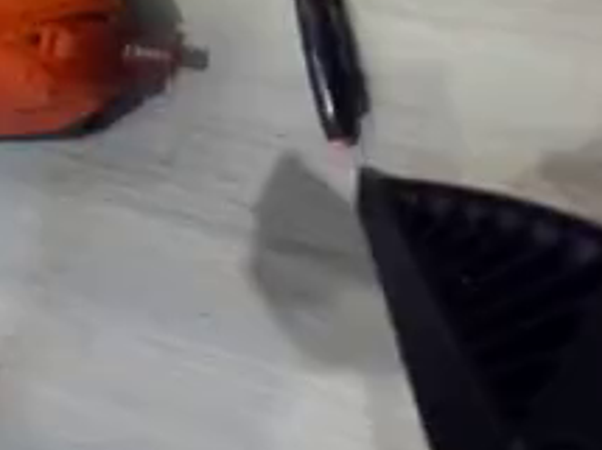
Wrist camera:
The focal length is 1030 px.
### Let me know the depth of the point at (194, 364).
The camera is 39 cm from the point at (194, 364).

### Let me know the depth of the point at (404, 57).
The camera is 36 cm from the point at (404, 57).

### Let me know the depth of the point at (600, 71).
The camera is 34 cm from the point at (600, 71).

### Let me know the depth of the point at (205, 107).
The camera is 38 cm from the point at (205, 107).

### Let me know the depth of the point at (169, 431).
The camera is 39 cm from the point at (169, 431).

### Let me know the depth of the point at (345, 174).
The camera is 37 cm from the point at (345, 174).

